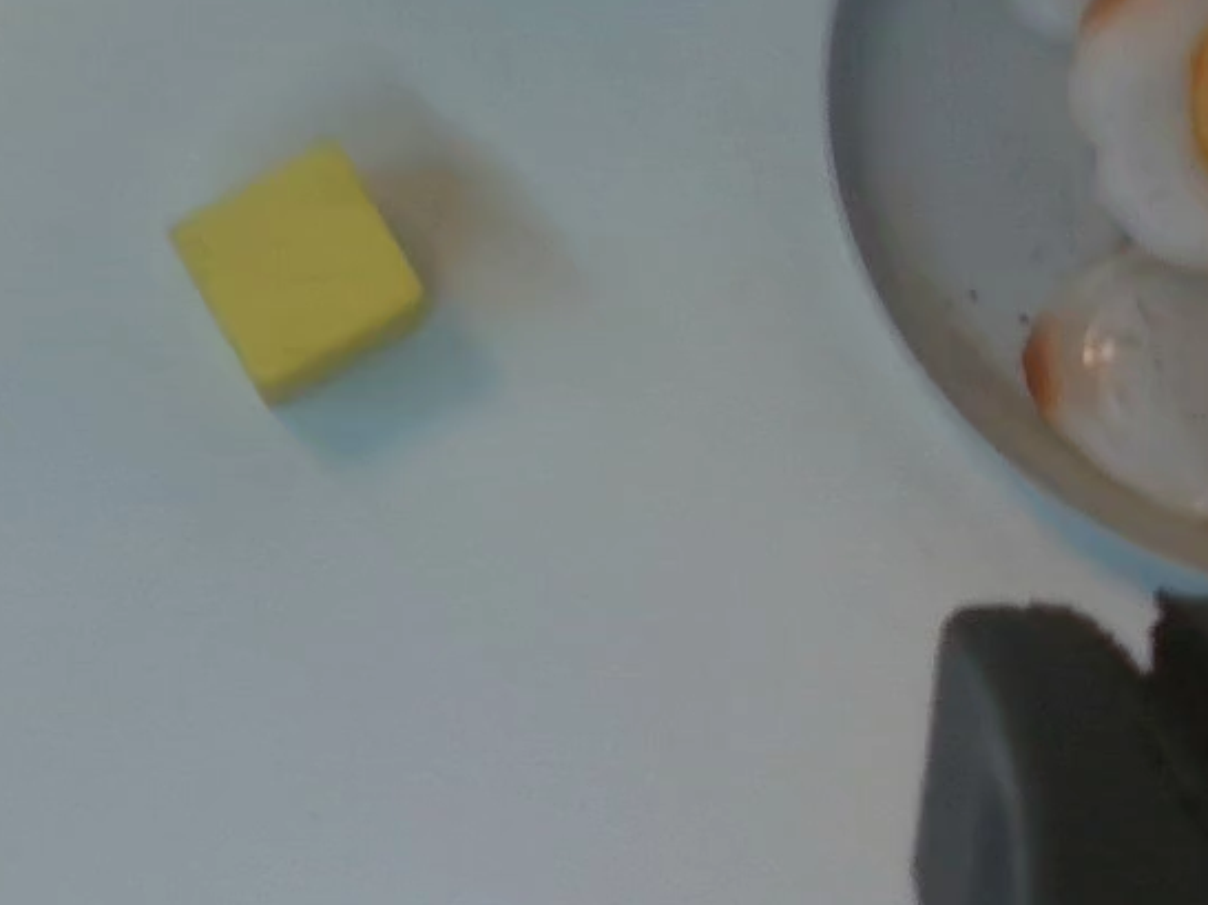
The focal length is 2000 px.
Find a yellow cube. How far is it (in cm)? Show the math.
Pixel: (295, 262)
Opposite edges: (250, 184), (351, 358)
Apparent size = √((351 − 250)² + (358 − 184)²) = 201 px
Physical size ≈ 3.6 cm
Distance from the camera = focal length × physical size ÷ apparent size = 2000 × 3.6 ÷ 201 = 35.8 cm
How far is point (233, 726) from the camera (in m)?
0.376
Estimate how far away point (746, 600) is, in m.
0.377
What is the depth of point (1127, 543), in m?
0.358
